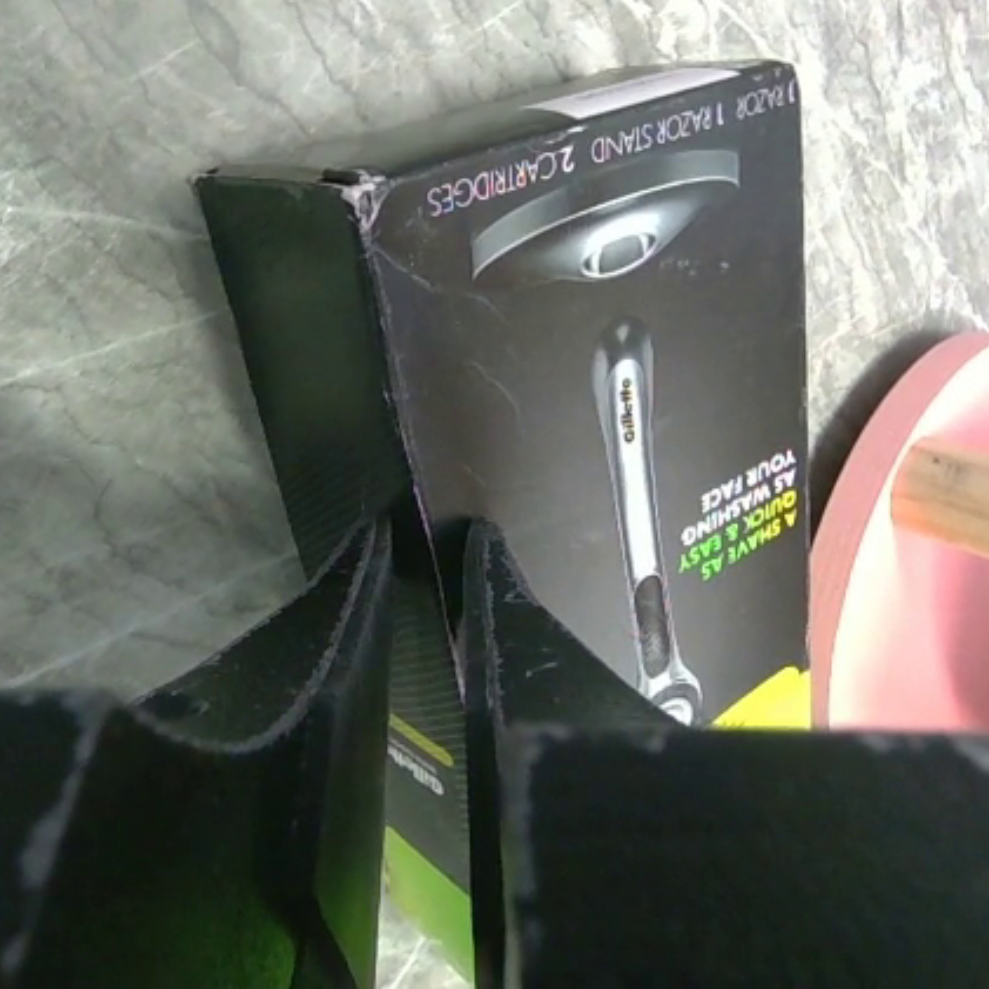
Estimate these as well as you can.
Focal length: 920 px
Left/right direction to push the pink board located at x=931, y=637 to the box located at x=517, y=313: left.
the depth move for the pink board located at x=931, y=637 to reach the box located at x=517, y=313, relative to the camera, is closer
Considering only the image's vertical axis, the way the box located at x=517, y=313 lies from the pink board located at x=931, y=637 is up.
